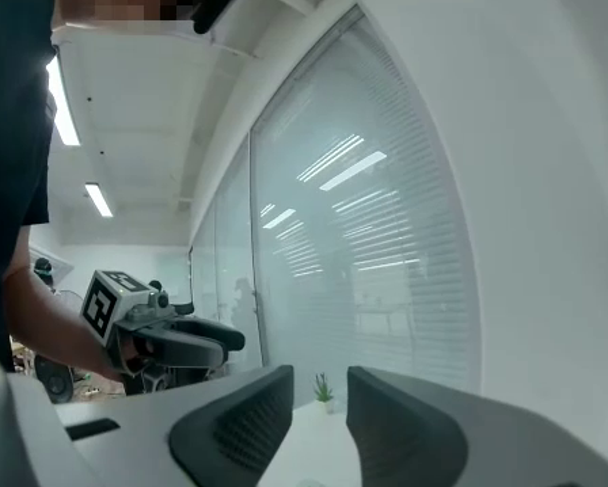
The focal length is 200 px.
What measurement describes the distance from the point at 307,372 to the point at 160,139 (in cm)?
355.5

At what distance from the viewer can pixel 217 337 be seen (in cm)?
23.9

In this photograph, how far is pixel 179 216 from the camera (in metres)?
4.693

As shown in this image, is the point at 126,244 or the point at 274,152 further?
the point at 126,244

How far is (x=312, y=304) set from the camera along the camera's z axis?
2.497 feet

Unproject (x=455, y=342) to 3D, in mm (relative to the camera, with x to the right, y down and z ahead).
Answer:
(340, 216, 358)

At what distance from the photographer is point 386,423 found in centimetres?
6.3

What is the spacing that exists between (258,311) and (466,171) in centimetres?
111.7

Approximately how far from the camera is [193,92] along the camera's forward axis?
2013 mm

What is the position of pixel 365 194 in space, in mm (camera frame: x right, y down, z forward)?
(184, -150, 599)

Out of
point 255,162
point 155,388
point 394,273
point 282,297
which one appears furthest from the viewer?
point 255,162

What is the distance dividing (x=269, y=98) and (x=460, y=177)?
1.294 m

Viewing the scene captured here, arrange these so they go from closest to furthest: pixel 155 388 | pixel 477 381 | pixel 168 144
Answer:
pixel 155 388
pixel 477 381
pixel 168 144

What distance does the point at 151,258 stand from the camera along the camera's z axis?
4152mm

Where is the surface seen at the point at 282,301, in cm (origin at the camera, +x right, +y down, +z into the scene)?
(-10.0, 27.1, 92.6)

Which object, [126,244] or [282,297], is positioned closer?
[282,297]

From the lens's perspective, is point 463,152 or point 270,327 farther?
point 270,327

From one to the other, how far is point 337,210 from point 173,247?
4.947m

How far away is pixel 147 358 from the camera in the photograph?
16.2cm

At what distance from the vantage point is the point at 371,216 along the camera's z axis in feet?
1.898

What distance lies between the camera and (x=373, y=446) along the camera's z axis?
2.62 inches

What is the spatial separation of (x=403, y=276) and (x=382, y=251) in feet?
0.304

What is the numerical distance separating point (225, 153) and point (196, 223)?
189.0cm
